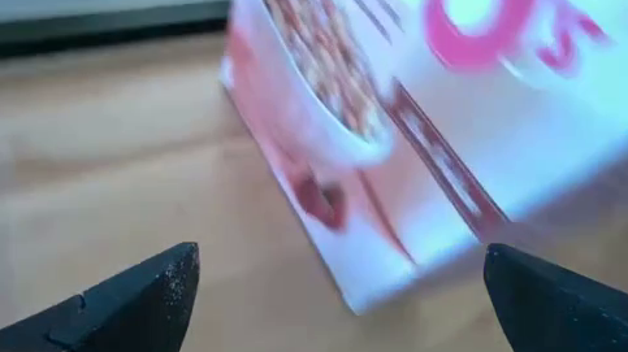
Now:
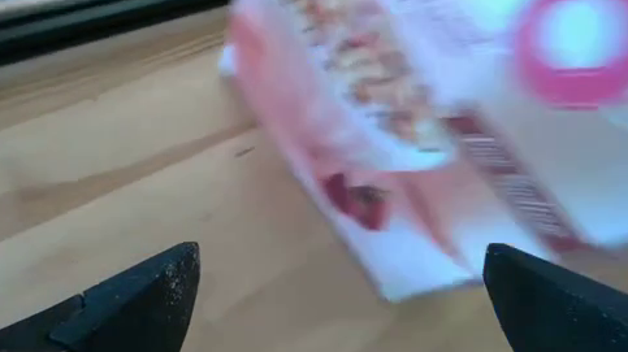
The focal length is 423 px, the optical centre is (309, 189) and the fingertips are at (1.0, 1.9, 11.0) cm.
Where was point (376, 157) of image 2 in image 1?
[336, 154]
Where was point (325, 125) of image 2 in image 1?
[297, 126]
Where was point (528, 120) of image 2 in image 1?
[447, 96]
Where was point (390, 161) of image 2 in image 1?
[347, 157]
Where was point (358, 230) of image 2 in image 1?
[323, 230]
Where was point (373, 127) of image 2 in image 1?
[333, 124]
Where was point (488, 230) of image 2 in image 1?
[426, 216]
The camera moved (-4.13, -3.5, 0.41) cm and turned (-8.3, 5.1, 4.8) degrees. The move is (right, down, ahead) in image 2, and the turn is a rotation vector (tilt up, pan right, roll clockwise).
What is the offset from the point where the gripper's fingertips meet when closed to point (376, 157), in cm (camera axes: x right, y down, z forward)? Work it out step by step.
Same point in image 1: (336, 154)
Lens distortion: small
Corrected for the turn = (336, 154) rotated by (8.3, -5.1, -4.8) degrees = (293, 91)
Parallax in x = 293 - 376 = -83 px
Pixels from centre = 293 - 309 = -16 px
Depth = (focal length * move right - pixels from centre * move ahead) / parallax = (423 * (-4.13) - (-16) * 0.41) / (-83) = (-1746.99 - (-6.56)) / (-83) = -1740.43 / (-83) = 21.0 cm
Right of the camera = (x - centre x) * depth / focal length = (376 - 309) * 21.0 / 423 = 3.3 cm
Down from the camera = (y - centre y) * depth / focal length = (157 - 189) * 21.0 / 423 = -1.6 cm
Offset = (right, down, depth) - fingertips = (3.3, -1.6, 21.0) - (1.0, 1.9, 11.0) = (2.3, -3.5, 10.0) cm
Between the fingers? no
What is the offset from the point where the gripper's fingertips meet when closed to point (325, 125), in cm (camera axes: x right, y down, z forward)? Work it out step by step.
Same point in image 1: (297, 126)
Lens distortion: small
Corrected for the turn = (297, 126) rotated by (8.3, -5.1, -4.8) degrees = (250, 64)
Parallax in x = 250 - 325 = -75 px
Pixels from centre = 250 - 309 = -59 px
Depth = (focal length * move right - pixels from centre * move ahead) / parallax = (423 * (-4.13) - (-59) * 0.41) / (-75) = (-1746.99 - (-24.19)) / (-75) = -1722.8 / (-75) = 23.0 cm
Right of the camera = (x - centre x) * depth / focal length = (325 - 309) * 23.0 / 423 = 0.9 cm
Down from the camera = (y - centre y) * depth / focal length = (125 - 189) * 23.0 / 423 = -3.5 cm
Offset = (right, down, depth) - fingertips = (0.9, -3.5, 23.0) - (1.0, 1.9, 11.0) = (-0.1, -5.4, 12.0) cm
Between the fingers? no
